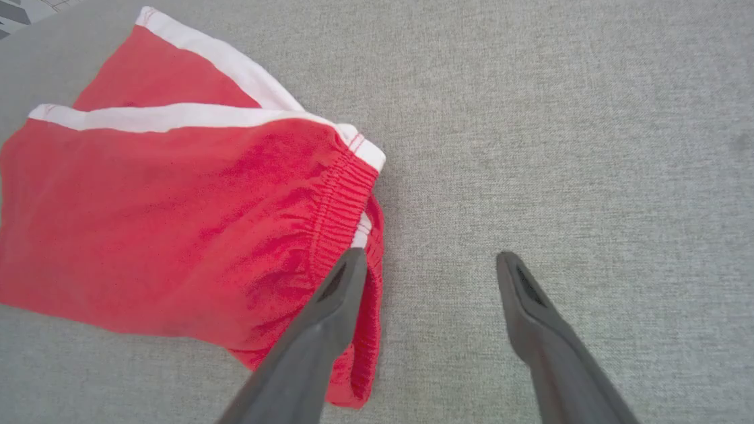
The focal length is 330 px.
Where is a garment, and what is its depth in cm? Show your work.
Pixel: (162, 222)
Endpoints: (166, 335), (250, 59)
Span in pixels = sqrt((250 - 166)**2 + (335 - 59)**2) = 288 px
Real span ~ 16.3 cm
Depth = focal length * real span / span in pixels = 330 * 16.3 / 288 = 18.7 cm
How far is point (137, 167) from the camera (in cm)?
17.5
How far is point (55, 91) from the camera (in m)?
0.274
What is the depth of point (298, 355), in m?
0.069
